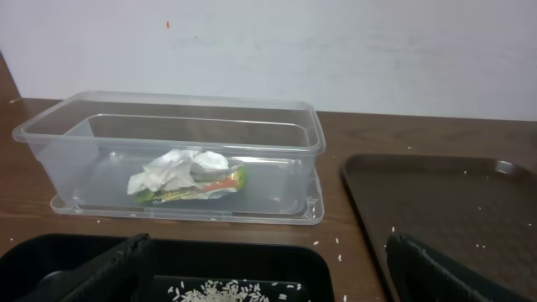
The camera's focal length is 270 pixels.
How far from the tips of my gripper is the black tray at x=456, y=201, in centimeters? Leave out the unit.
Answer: 37.0
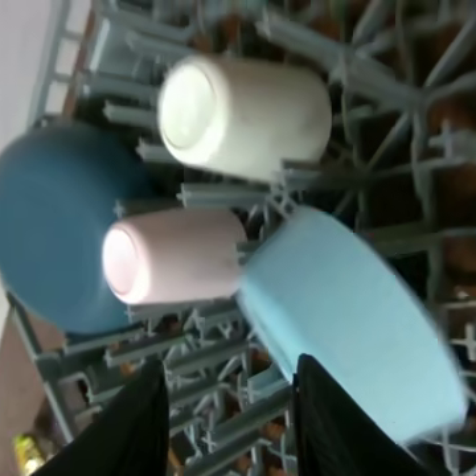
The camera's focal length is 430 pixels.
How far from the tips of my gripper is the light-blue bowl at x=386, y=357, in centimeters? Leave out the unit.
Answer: 8.3
